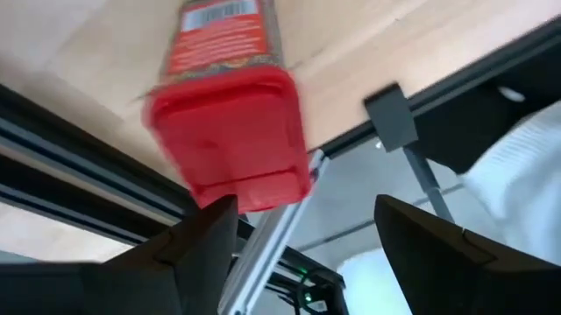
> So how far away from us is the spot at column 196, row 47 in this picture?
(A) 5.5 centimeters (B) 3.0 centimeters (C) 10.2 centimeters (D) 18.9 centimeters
(C) 10.2 centimeters
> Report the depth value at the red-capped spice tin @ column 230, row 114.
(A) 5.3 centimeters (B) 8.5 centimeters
(B) 8.5 centimeters
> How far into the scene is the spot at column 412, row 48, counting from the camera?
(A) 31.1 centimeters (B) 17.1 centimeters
(B) 17.1 centimeters
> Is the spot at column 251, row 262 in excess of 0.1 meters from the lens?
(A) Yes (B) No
(A) Yes
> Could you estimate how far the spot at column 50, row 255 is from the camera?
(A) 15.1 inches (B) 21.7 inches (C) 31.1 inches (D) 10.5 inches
(D) 10.5 inches
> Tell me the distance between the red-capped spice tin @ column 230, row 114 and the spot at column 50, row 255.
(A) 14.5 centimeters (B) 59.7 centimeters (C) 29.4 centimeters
(C) 29.4 centimeters
